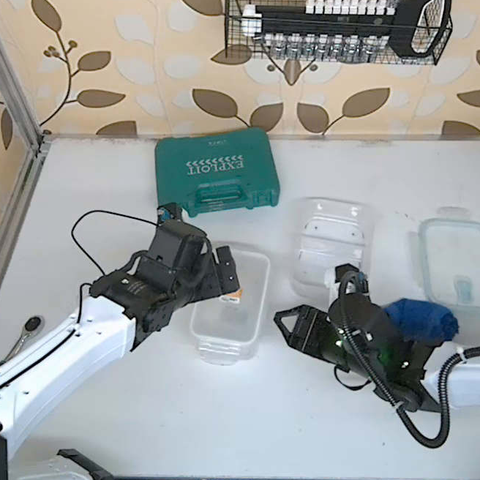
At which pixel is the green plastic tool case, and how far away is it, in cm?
(194, 175), 110.4 cm
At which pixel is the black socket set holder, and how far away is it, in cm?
(418, 20), 85.3 cm
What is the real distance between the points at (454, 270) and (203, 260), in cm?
50.5
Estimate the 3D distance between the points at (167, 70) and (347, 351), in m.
0.699
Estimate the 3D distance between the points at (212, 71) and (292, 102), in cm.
19.2
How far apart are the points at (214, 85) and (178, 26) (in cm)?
15.4
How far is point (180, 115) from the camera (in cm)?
121.5
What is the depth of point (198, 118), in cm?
122.6
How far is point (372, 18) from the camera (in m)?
0.854
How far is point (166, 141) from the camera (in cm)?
117.0
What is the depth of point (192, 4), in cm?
101.3
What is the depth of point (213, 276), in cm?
76.2
